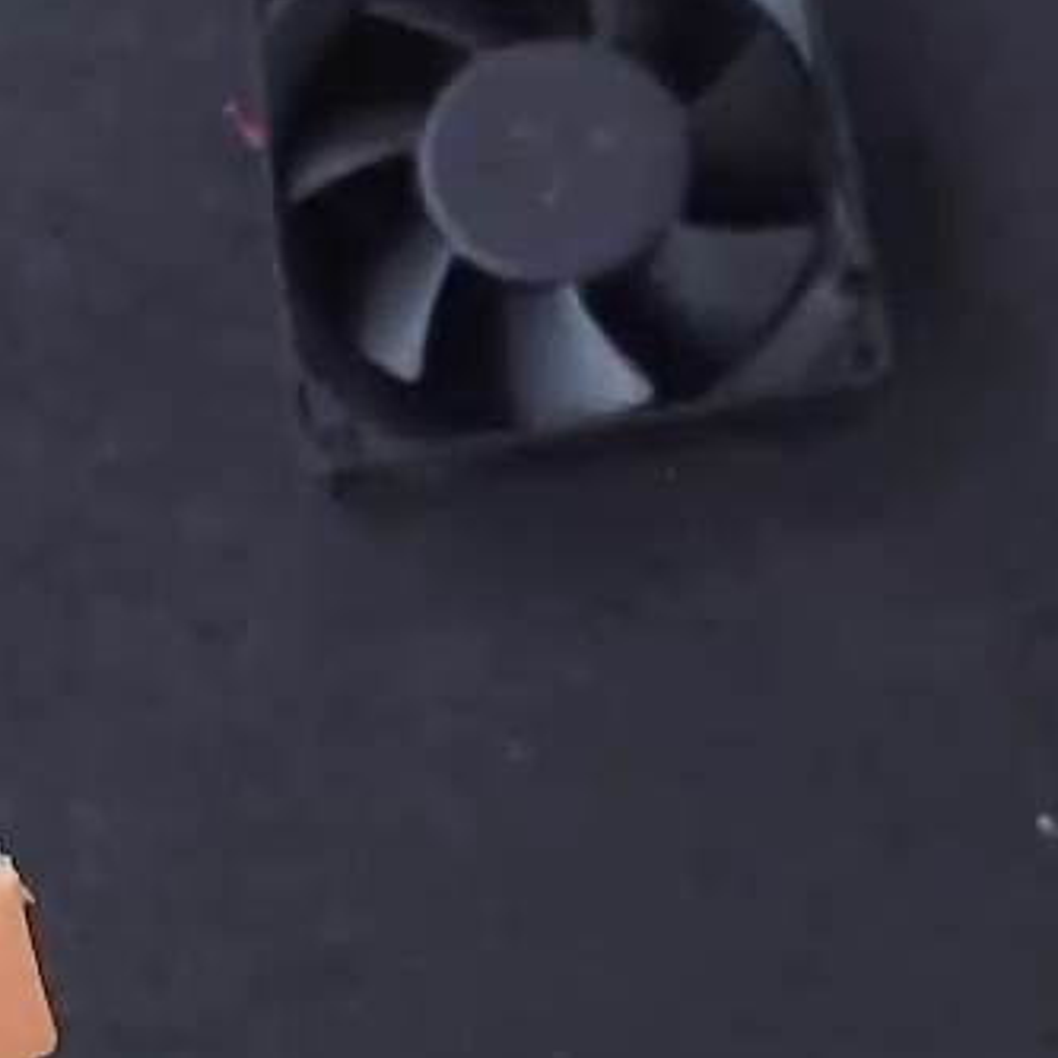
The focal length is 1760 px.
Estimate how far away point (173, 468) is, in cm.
28.8
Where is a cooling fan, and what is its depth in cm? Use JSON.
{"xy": [560, 182], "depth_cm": 26.7}
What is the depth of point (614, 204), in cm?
26.7
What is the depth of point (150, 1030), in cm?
27.9
